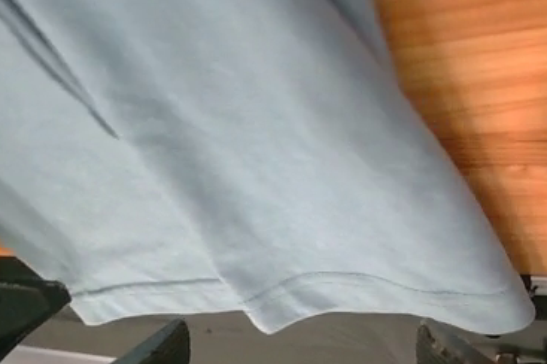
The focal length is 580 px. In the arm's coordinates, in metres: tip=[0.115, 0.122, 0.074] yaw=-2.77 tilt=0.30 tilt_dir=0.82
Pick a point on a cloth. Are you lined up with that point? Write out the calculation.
Cloth: pixel (143, 76)
Spot straight below the gripper: (353, 162)
Gap right in the picture ~ -0.068 m
Gap up in the picture ~ 0.016 m
Picture right, in the arm's axes = (cos(yaw), sin(yaw)) = (cos(-2.77), sin(-2.77)) = (-0.932, -0.363)
Picture up, in the arm's axes = (-sin(yaw), cos(yaw)) = (0.363, -0.932)
Move = gap right * picture right + gap up * picture up = -0.068 * (-0.932, -0.363) + 0.016 * (0.363, -0.932) = (0.069, 0.010) m
Target = tip + move = (0.115, 0.122) + (0.069, 0.010) = (0.184, 0.132) m
Length of the move = sqrt(0.069**2 + 0.010**2) = 0.070 m
Lined up (within 0.02 m)? 0.070 >= 0.02, so no
